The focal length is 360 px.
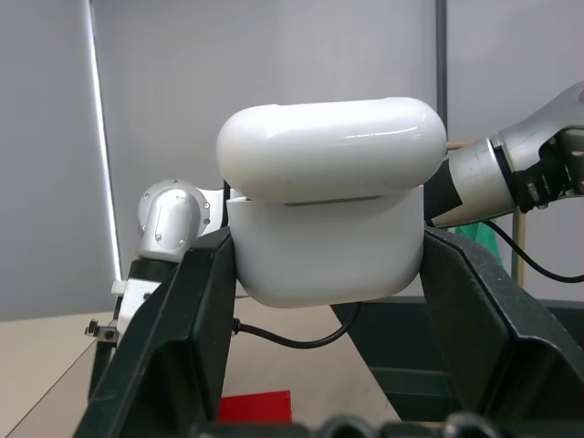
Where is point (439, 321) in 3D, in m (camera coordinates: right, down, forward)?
(0.035, 0.024, 0.085)

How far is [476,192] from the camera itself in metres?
0.277

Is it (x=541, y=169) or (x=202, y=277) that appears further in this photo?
(x=541, y=169)

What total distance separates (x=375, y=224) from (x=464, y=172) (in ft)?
0.747

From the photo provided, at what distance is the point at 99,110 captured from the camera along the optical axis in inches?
40.96

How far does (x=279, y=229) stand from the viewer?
88 millimetres

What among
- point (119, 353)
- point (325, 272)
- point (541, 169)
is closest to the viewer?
point (119, 353)

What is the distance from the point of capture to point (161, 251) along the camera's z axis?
0.290 metres

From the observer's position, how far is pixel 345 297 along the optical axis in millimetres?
93

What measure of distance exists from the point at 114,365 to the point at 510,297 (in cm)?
7.0

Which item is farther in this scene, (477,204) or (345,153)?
(477,204)

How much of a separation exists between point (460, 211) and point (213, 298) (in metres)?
0.264

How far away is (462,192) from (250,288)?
0.787 feet

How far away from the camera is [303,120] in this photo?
0.238 feet

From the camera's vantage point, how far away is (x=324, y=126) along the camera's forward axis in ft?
0.236

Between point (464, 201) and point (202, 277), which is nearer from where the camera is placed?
point (202, 277)

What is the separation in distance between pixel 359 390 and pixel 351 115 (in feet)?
1.144

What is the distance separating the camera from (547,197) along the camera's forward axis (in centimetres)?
25.7

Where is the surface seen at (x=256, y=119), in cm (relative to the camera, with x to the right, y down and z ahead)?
(-0.7, -2.1, 7.4)

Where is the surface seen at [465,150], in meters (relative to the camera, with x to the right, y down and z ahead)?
(0.141, -0.057, 0.291)

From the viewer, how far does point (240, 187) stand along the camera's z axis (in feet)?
0.260

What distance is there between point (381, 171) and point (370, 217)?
0.054ft

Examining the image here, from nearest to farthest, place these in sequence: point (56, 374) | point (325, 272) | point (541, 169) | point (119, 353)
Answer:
point (119, 353)
point (325, 272)
point (541, 169)
point (56, 374)
